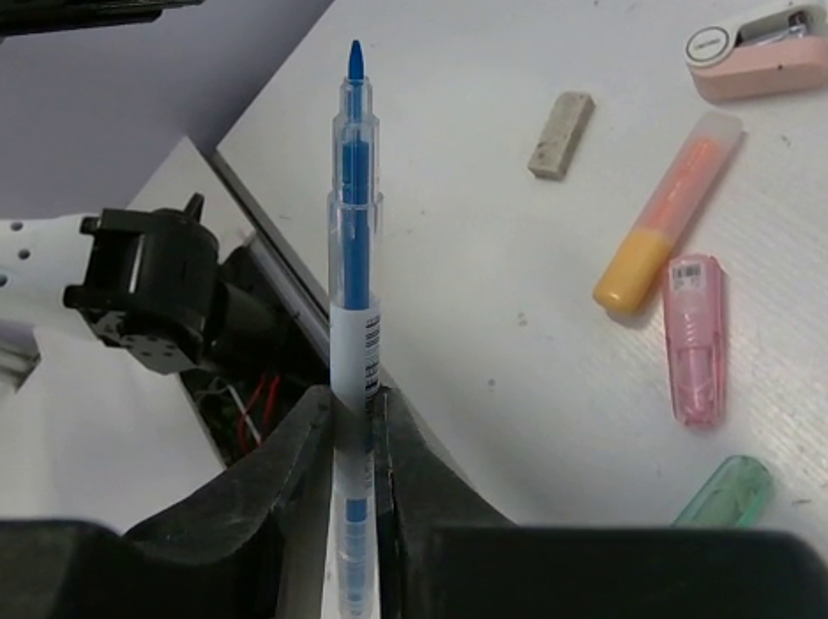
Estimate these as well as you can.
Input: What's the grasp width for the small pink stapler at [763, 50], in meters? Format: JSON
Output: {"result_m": 0.043}
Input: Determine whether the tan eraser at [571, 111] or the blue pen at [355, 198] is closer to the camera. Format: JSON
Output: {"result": "blue pen"}
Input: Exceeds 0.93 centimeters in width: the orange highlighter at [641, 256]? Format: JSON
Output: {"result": true}
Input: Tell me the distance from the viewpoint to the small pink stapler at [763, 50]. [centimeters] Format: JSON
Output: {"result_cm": 34.1}
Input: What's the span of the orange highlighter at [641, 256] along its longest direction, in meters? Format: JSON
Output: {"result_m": 0.122}
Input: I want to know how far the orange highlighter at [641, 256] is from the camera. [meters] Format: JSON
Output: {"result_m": 0.349}
